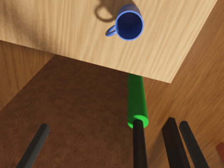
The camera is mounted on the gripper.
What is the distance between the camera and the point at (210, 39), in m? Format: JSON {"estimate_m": 1.169}
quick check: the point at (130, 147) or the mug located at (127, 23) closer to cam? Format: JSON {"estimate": "mug located at (127, 23)"}
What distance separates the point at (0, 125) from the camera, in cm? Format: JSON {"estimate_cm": 65.2}
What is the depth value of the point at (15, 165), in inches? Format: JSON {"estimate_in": 21.5}
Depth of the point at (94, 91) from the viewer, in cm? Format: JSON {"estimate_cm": 96.0}
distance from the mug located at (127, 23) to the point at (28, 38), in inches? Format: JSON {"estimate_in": 12.6}
